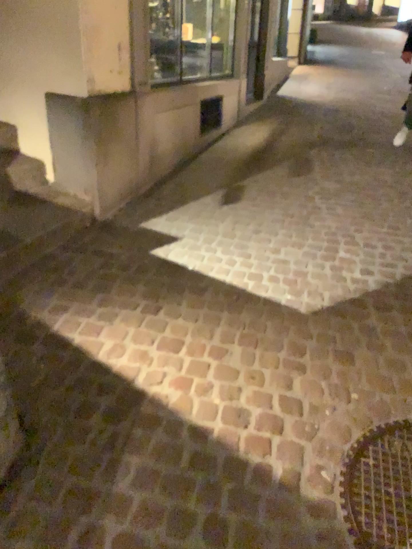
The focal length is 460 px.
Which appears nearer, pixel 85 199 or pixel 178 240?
pixel 178 240

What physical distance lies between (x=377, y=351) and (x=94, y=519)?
4.19 ft

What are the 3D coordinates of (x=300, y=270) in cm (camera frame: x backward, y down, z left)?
(-250, 1, -52)

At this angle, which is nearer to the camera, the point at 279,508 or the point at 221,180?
the point at 279,508

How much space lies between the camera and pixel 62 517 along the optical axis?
4.20 feet

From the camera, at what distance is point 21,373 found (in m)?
1.72

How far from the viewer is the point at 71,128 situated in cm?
283

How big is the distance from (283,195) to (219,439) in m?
2.34

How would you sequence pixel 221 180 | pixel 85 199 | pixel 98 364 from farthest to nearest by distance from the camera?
pixel 221 180, pixel 85 199, pixel 98 364

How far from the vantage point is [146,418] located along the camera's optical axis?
1586mm

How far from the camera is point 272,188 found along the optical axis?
362 cm

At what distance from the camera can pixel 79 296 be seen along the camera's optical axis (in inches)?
86.3

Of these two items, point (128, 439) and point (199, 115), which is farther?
point (199, 115)

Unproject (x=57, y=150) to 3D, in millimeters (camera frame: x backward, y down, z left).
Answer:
(-2898, -742, 922)

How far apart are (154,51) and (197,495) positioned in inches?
124

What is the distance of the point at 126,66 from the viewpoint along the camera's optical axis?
292 cm

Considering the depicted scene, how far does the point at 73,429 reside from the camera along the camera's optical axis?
5.02 feet

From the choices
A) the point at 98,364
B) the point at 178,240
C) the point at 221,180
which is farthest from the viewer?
the point at 221,180

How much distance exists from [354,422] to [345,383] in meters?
0.19

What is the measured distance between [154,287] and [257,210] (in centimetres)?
123

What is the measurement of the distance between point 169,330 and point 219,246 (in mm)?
844

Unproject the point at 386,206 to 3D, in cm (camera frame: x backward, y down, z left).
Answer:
(-336, -45, -131)

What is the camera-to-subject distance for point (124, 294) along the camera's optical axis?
2232 mm
